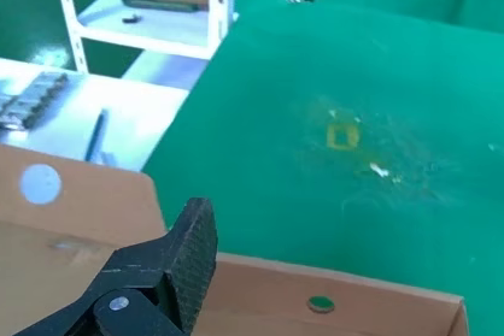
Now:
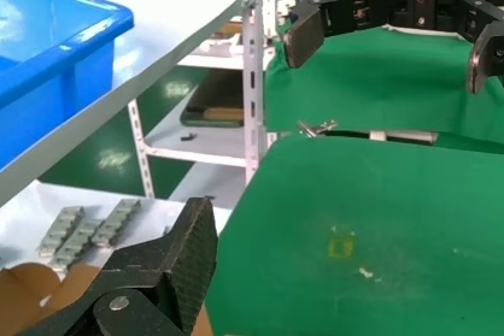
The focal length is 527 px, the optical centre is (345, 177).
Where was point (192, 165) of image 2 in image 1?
[139, 54]
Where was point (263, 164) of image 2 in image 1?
[234, 29]
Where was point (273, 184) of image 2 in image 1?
[248, 54]
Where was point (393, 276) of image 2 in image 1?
[416, 176]
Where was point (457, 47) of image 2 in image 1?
out of view
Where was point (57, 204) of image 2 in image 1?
out of view
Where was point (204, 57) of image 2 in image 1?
out of view
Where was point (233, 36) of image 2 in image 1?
out of view
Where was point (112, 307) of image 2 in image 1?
on the gripper
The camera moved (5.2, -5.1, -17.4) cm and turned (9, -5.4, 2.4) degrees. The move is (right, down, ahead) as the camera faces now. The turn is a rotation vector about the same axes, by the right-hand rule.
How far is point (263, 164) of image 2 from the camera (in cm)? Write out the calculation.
Same point in image 1: (234, 29)
Lens distortion: small
Without the rotation = (234, 29) rotated by (-9, 5.4, -2.4) degrees = (283, 120)
Parallax in y = 120 - 164 = -44 px
Pixels from centre = 120 - 177 = -57 px
Depth = (focal length * move down - pixels from centre * move ahead) / parallax = (527 * (-5.1) - (-57) * (-17.4)) / (-44) = (-2687.7 - 991.8) / (-44) = -3679.5 / (-44) = 83.6 cm
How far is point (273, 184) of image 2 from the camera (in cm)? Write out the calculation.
Same point in image 1: (248, 54)
Lens distortion: small
Without the rotation = (248, 54) rotated by (-9, 5.4, -2.4) degrees = (297, 143)
Parallax in y = 143 - 184 = -41 px
Pixels from centre = 143 - 177 = -34 px
Depth = (focal length * move down - pixels from centre * move ahead) / parallax = (527 * (-5.1) - (-34) * (-17.4)) / (-41) = (-2687.7 - 591.6) / (-41) = -3279.3 / (-41) = 80.0 cm
